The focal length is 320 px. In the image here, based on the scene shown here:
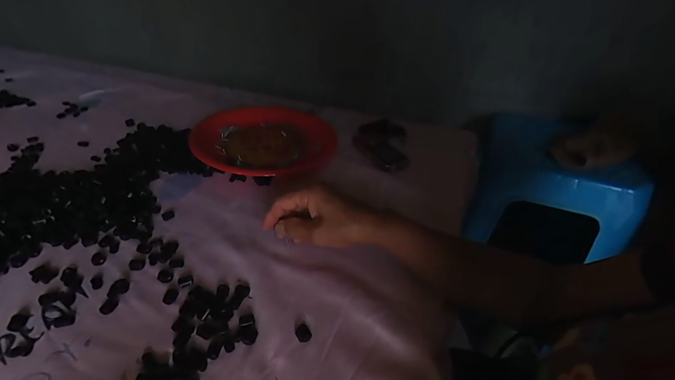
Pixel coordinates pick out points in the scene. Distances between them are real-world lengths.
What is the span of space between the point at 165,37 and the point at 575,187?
43.70 inches

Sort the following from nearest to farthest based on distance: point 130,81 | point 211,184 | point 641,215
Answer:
point 211,184 → point 641,215 → point 130,81

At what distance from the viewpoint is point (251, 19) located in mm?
647

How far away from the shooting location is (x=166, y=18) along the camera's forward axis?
86.1 cm

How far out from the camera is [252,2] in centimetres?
59.0

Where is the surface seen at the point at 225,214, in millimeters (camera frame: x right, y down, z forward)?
(-159, 35, 453)

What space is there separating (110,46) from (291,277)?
1162 mm

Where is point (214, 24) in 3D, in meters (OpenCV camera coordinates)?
(-0.300, -0.403, 0.777)

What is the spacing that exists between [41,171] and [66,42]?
35.84 inches

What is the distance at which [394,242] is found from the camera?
0.35m

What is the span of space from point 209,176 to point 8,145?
39.0 centimetres

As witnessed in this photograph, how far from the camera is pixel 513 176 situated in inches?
25.36

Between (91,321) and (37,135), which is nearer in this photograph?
(91,321)

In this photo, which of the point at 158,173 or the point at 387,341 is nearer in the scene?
the point at 387,341

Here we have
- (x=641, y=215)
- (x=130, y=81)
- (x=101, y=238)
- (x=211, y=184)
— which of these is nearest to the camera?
(x=101, y=238)

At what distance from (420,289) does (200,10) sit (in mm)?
790

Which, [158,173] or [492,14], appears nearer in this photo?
[158,173]

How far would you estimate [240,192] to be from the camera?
0.49m

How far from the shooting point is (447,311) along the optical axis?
34.1cm

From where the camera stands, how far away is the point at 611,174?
591 mm

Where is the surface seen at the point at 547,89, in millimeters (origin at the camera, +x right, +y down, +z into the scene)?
(659, -316, 1000)

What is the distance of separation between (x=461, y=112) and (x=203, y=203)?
782 millimetres

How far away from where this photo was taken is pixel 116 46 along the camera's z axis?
3.519 feet
